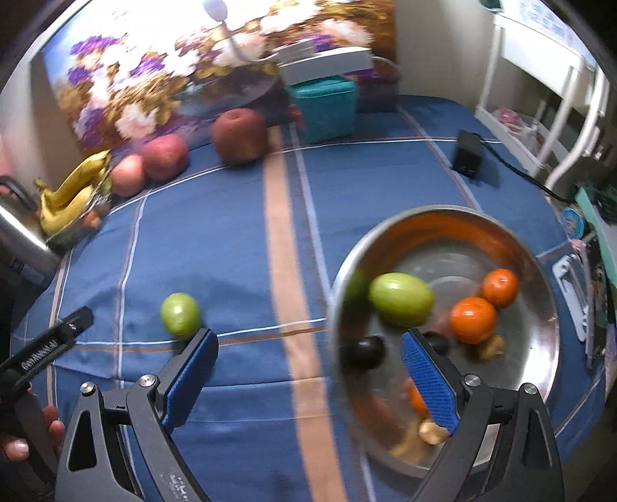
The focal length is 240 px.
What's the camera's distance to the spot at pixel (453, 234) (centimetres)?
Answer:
Around 19.7 centimeters
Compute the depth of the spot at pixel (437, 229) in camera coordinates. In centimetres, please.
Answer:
Around 19.7 centimeters
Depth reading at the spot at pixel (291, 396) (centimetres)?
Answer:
Around 16.4 centimeters
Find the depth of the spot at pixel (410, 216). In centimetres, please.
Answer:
Around 18.8 centimeters
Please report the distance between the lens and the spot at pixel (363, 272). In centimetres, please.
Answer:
Around 18.0 centimeters
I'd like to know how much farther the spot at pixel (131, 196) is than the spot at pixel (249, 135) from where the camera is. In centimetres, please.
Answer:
Around 4.9 centimeters
